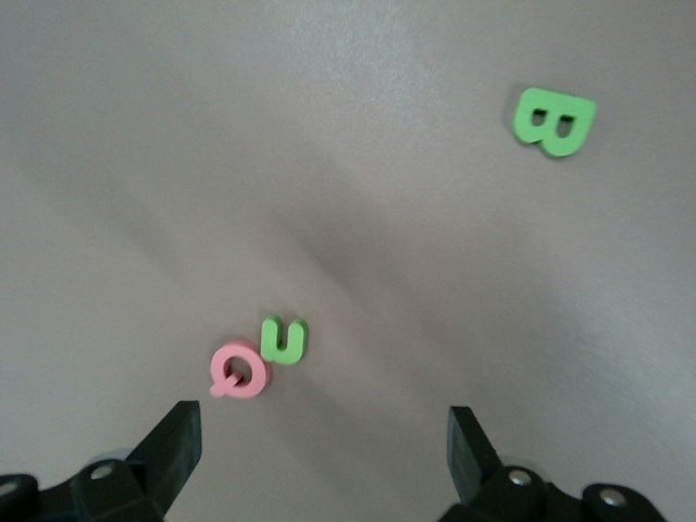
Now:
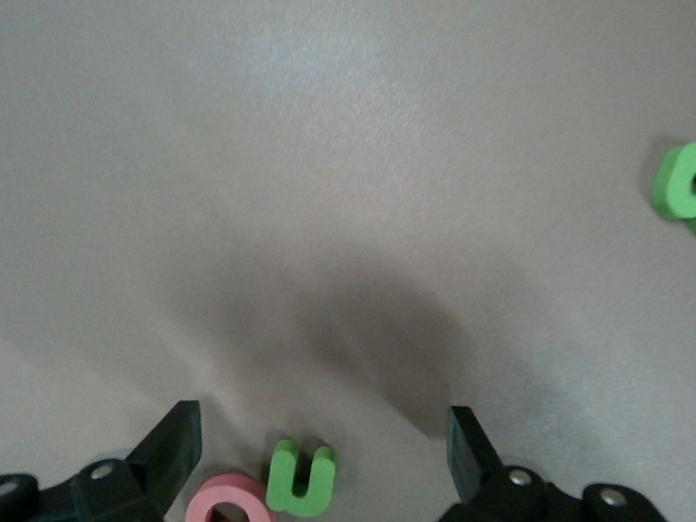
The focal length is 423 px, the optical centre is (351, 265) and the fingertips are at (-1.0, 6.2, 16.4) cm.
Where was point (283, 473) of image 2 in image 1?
[270, 336]
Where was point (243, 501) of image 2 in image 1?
[246, 356]
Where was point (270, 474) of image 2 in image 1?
[261, 337]
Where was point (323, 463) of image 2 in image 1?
[296, 327]
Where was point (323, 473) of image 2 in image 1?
[296, 335]
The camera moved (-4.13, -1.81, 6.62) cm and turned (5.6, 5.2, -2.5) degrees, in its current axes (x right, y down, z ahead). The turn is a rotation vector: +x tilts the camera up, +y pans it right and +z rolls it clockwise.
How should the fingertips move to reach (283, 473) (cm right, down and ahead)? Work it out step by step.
In image 1: (270, 336)
Lens distortion: small
Without the rotation = (270, 336) rotated by (-5.6, -5.2, 2.5) degrees = (223, 377)
Disparity in y = 377 - 473 = -96 px
Pixels from centre = 377 - 265 = 112 px
Depth = (focal length * move down - pixels from centre * move ahead) / disparity = (423 * (-1.81) - 112 * 6.62) / (-96) = (-765.63 - 741.44) / (-96) = -1507.07 / (-96) = 15.7 cm
Right of the camera = (x - centre x) * depth / focal length = (283 - 351) * 15.7 / 423 = -2.5 cm
Down from the camera = (y - centre y) * depth / focal length = (473 - 265) * 15.7 / 423 = 7.7 cm
From the fingertips = (right, down, depth) - fingertips = (-2.5, 7.7, 15.7) - (-1.0, 6.2, 16.4) = (-1.5, 1.5, -0.7) cm
Would the fingertips close on that exact spot? maybe
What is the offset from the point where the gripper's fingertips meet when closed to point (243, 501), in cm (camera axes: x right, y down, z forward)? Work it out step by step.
In image 1: (246, 356)
Lens distortion: small
Without the rotation = (246, 356) rotated by (-5.6, -5.2, 2.5) degrees = (196, 398)
Disparity in y = 398 - 501 = -103 px
Pixels from centre = 398 - 265 = 133 px
Depth = (focal length * move down - pixels from centre * move ahead) / disparity = (423 * (-1.81) - 133 * 6.62) / (-103) = (-765.63 - 880.46) / (-103) = -1646.09 / (-103) = 16.0 cm
Right of the camera = (x - centre x) * depth / focal length = (243 - 351) * 16.0 / 423 = -4.1 cm
Down from the camera = (y - centre y) * depth / focal length = (501 - 265) * 16.0 / 423 = 8.9 cm
From the fingertips = (right, down, depth) - fingertips = (-4.1, 8.9, 16.0) - (-1.0, 6.2, 16.4) = (-3.1, 2.7, -0.4) cm
Would the fingertips close on that exact spot? no
